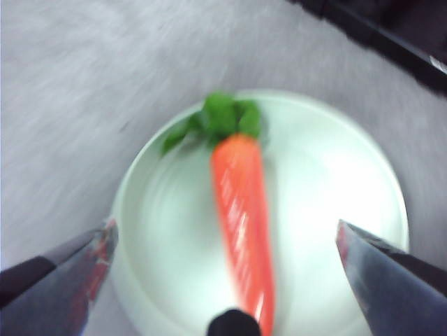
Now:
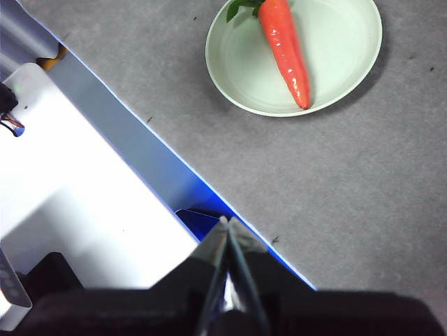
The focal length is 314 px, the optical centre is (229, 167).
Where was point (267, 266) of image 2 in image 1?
on the gripper
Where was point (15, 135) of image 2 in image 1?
out of view
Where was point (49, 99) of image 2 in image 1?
out of view
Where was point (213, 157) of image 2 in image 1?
out of view
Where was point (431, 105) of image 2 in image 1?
out of view
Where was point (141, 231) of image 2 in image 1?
out of view
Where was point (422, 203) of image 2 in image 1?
out of view
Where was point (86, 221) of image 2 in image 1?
out of view
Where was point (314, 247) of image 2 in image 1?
out of view
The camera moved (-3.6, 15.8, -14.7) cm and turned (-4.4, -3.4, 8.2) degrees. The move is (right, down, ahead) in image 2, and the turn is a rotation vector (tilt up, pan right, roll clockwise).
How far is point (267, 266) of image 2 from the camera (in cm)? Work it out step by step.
Same point in image 1: it moves with the camera, so can't triangulate
Depth ≈ 9.2 cm
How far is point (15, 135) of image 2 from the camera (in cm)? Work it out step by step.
Same point in image 1: out of view, so can't triangulate
Depth ≈ 45.3 cm
